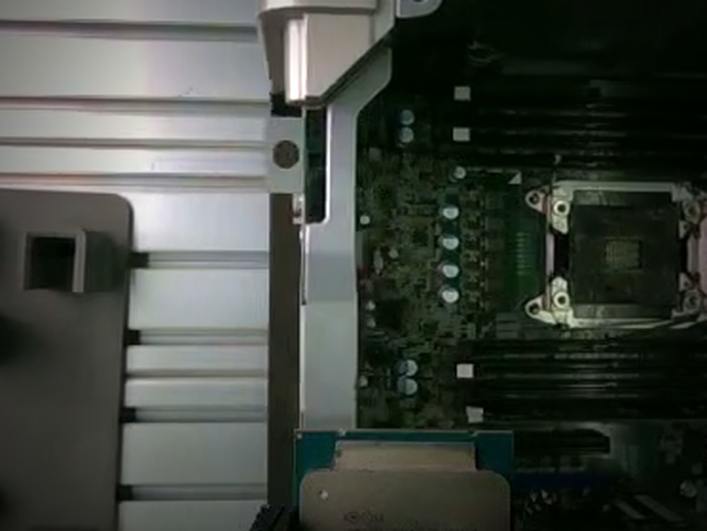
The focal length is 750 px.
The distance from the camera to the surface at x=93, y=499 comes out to 0.381m.
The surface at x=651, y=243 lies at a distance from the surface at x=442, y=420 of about 0.140m.
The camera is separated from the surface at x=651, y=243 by 0.385m.
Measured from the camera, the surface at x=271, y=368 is 0.376m away.
